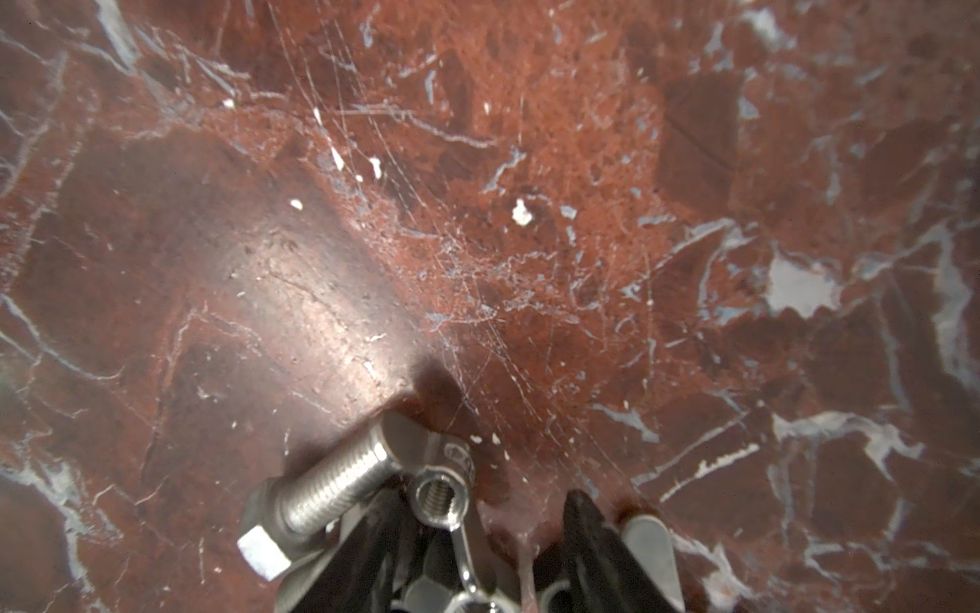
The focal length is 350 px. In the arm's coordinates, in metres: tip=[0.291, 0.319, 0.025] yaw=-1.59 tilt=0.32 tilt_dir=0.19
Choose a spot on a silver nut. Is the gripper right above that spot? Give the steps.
Silver nut: at (273, 550)
Spot straight below the gripper: (484, 470)
Gap right in the picture ~ -0.056 m
Gap up in the picture ~ -0.011 m
Picture right, in the arm's axes = (cos(yaw), sin(yaw)) = (cos(-1.59), sin(-1.59)) = (-0.019, -1.000)
Picture up, in the arm's axes = (-sin(yaw), cos(yaw)) = (1.000, -0.019)
Move = gap right * picture right + gap up * picture up = -0.056 * (-0.019, -1.000) + (-0.011) * (1.000, -0.019) = (-0.010, 0.056) m
Target = tip + move = (0.291, 0.319) + (-0.010, 0.056) = (0.281, 0.375) m
Length of the move = sqrt((-0.010)**2 + 0.056**2) = 0.057 m
Lined up (within 0.02 m)? 0.057 >= 0.02, so no
